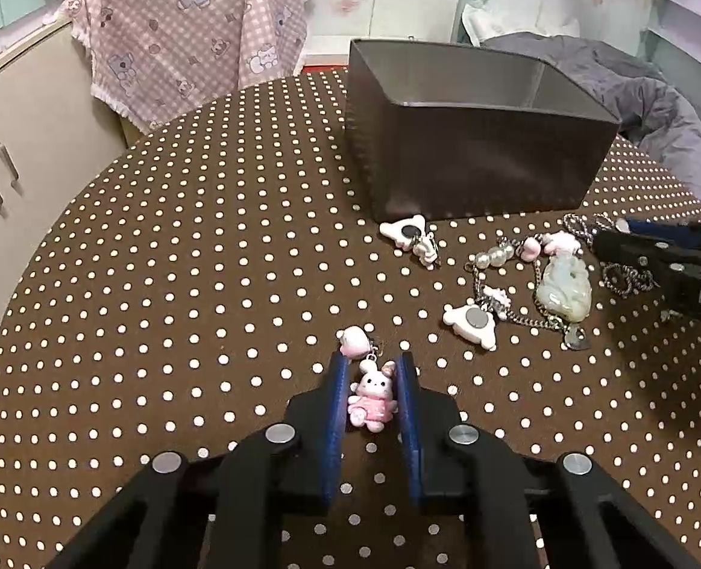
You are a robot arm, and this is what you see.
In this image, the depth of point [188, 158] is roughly 21.4 centimeters.
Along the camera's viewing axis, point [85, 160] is 73.2 centimeters out.
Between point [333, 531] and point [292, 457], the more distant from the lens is point [333, 531].
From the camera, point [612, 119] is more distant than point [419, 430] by 7.7 centimeters.
